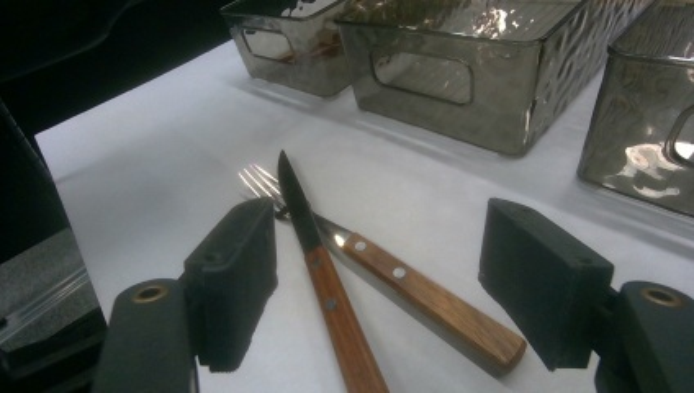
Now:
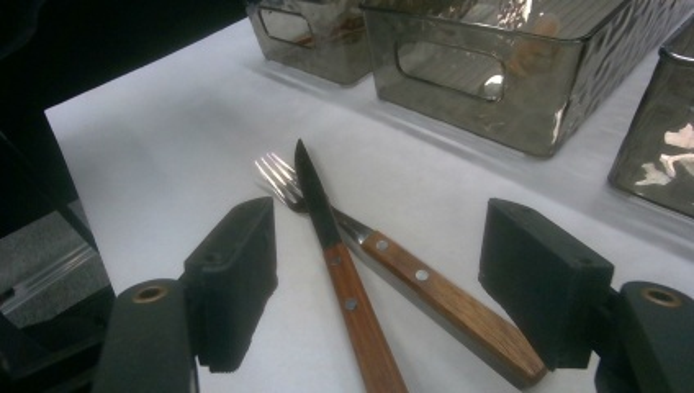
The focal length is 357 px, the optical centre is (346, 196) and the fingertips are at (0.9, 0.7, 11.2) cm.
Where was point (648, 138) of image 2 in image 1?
[610, 132]
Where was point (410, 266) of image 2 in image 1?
[387, 264]
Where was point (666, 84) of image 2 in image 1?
[619, 78]
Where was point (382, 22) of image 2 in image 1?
[357, 35]
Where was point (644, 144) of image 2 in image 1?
[607, 138]
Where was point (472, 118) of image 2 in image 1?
[447, 123]
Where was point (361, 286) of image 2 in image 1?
[341, 286]
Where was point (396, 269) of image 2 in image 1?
[375, 268]
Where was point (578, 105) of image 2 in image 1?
[545, 105]
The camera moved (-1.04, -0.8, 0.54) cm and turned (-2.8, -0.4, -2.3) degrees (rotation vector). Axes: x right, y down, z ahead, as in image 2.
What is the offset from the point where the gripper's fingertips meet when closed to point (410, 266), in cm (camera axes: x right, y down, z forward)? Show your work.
Match in image 1: (387, 264)
Lens distortion: small
Without the rotation = (387, 264) rotated by (2.8, 0.4, 2.3) degrees = (387, 248)
Shift in x = 387 - 410 = -23 px
Pixels from centre = 387 - 346 = 41 px
Depth = (focal length * move right - pixels from centre * move ahead) / shift = (357 * (-1.04) - 41 * 0.54) / (-23) = (-371.28 - 22.14) / (-23) = -393.42 / (-23) = 17.1 cm
Right of the camera = (x - centre x) * depth / focal length = (410 - 346) * 17.1 / 357 = 3.1 cm
Down from the camera = (y - centre y) * depth / focal length = (266 - 196) * 17.1 / 357 = 3.4 cm
From the fingertips = (right, down, depth) - fingertips = (3.1, 3.4, 17.1) - (0.9, 0.7, 11.2) = (2.2, 2.7, 5.9) cm
Would closing now pinch that exact spot? no
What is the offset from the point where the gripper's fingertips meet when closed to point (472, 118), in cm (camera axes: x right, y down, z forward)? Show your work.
Match in image 1: (447, 123)
Lens distortion: small
Without the rotation = (447, 123) rotated by (2.8, 0.4, 2.3) degrees = (454, 109)
Shift in x = 454 - 472 = -18 px
Pixels from centre = 454 - 346 = 108 px
Depth = (focal length * move right - pixels from centre * move ahead) / shift = (357 * (-1.04) - 108 * 0.54) / (-18) = (-371.28 - 58.32) / (-18) = -429.6 / (-18) = 23.9 cm
Right of the camera = (x - centre x) * depth / focal length = (472 - 346) * 23.9 / 357 = 8.4 cm
Down from the camera = (y - centre y) * depth / focal length = (118 - 196) * 23.9 / 357 = -5.2 cm
From the fingertips = (right, down, depth) - fingertips = (8.4, -5.2, 23.9) - (0.9, 0.7, 11.2) = (7.5, -5.9, 12.7) cm
Would closing now pinch that exact spot? no
